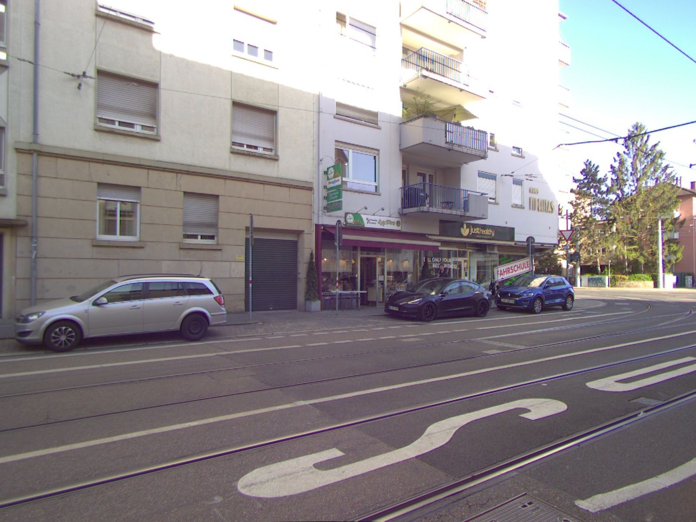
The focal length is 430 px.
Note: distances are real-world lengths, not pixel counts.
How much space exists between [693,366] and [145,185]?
45.2ft

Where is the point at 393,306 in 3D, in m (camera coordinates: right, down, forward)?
(1.56, 1.54, 14.97)

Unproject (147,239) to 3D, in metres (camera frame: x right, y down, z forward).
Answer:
(-6.26, -0.65, 13.11)

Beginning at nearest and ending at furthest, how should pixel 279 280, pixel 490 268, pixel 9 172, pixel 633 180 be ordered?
pixel 9 172, pixel 279 280, pixel 490 268, pixel 633 180

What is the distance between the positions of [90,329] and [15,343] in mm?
1600

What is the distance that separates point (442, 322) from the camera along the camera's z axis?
13.4 m

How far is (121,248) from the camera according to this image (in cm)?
1267

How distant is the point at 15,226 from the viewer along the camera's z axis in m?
11.2

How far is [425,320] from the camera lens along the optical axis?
1402 centimetres

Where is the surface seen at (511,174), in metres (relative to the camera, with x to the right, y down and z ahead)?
(9.10, -4.65, 24.35)

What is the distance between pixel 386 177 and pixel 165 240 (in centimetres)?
973

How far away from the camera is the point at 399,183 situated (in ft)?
71.0

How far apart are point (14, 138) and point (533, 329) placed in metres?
14.4

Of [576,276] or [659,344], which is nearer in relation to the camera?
[659,344]

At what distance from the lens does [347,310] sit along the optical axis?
15.5 m

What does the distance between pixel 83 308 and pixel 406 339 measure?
6872mm

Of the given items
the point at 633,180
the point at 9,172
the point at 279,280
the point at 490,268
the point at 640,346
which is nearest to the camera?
the point at 640,346

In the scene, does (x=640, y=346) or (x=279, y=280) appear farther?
(x=279, y=280)

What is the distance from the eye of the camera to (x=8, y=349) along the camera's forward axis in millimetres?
8289

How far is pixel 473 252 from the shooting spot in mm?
25111

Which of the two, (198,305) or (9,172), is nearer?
(198,305)

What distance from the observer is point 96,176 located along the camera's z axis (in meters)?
12.3

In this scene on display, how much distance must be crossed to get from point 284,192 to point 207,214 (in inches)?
118
